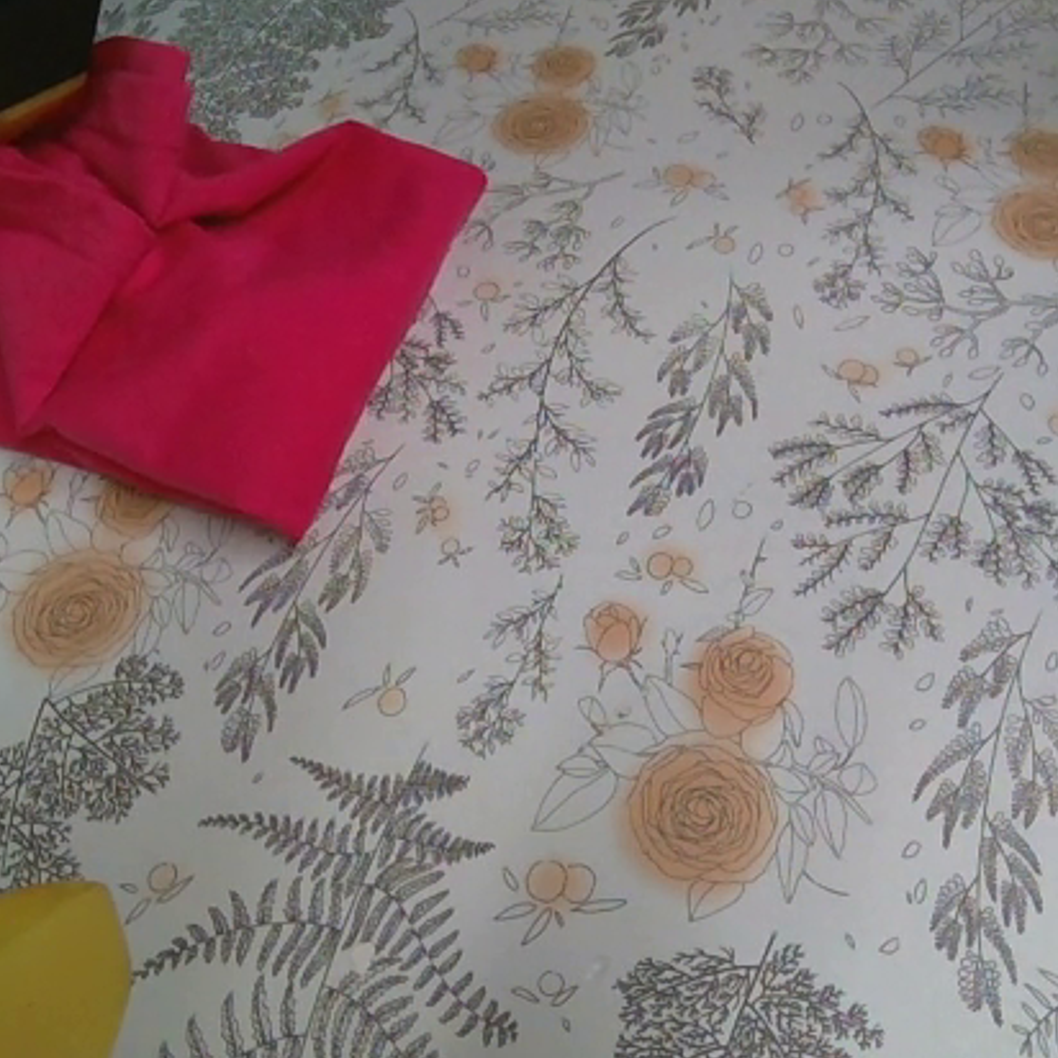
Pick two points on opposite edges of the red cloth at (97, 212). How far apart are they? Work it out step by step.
True size ~ 14.0 cm
Endpoints: (30, 451), (146, 41)
Size in the image = sqrt((146 - 30)**2 + (451 - 41)**2) = 426 px
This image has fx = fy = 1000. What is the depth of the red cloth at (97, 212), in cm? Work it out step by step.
Distance = focal length * true size / size in the image = 1000 * 14.0 / 426 = 32.9 cm
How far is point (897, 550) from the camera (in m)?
0.30
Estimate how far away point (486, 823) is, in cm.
26.2
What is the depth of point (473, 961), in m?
0.24
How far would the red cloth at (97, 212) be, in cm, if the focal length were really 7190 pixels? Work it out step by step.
Distance = focal length * true size / size in the image = 7190 * 14.0 / 426 = 236.3 cm
